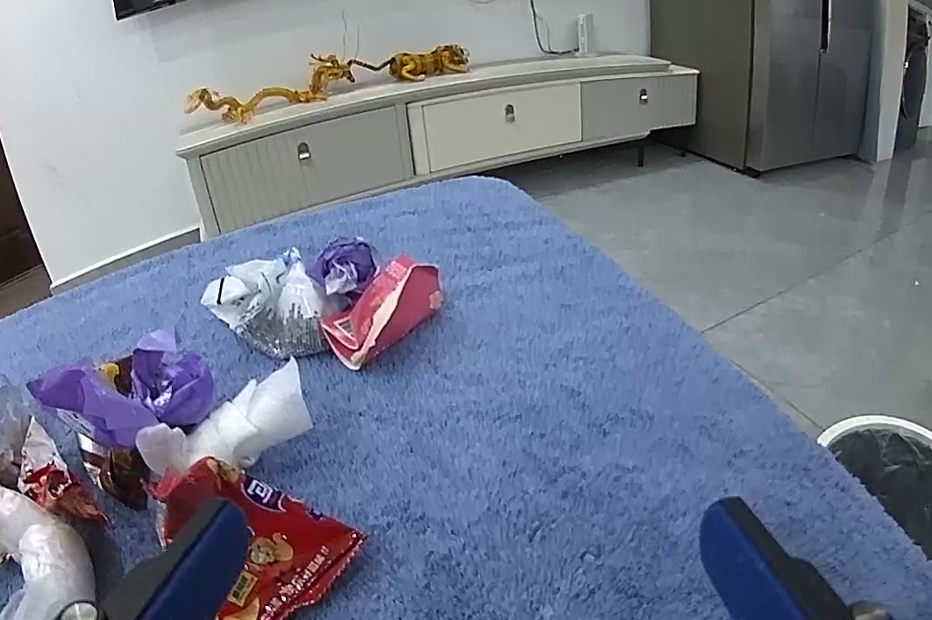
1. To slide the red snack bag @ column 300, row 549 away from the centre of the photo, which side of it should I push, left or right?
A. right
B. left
A
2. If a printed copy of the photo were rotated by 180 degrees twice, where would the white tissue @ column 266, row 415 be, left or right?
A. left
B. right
A
